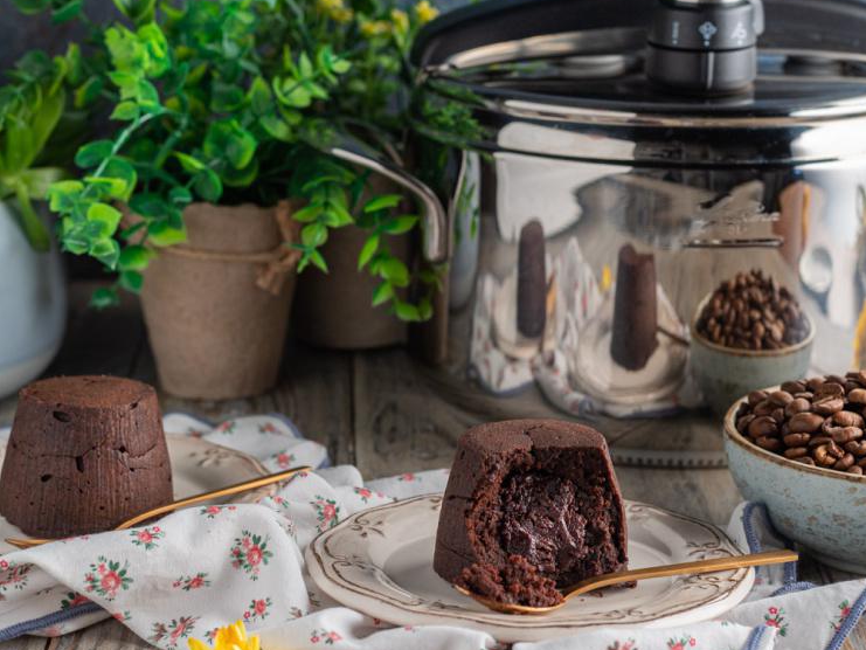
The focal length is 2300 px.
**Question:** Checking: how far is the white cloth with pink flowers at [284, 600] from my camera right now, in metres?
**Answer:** 0.873 metres

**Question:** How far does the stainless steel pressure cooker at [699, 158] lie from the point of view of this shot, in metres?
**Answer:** 0.969 metres

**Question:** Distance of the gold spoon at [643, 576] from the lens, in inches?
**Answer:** 34.4 inches

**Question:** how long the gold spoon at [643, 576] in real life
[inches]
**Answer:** 5.2 inches

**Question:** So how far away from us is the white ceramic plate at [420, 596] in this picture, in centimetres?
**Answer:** 87.5 centimetres

